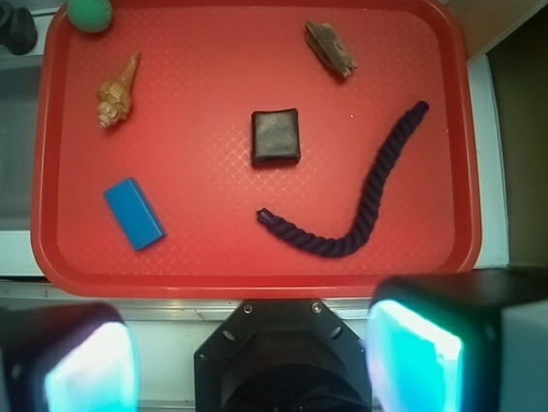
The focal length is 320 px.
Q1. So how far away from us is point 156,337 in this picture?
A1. About 0.280 metres

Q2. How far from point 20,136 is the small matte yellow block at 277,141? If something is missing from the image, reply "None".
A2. None

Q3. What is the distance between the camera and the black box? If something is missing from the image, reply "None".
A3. About 0.294 metres

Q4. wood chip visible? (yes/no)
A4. Yes

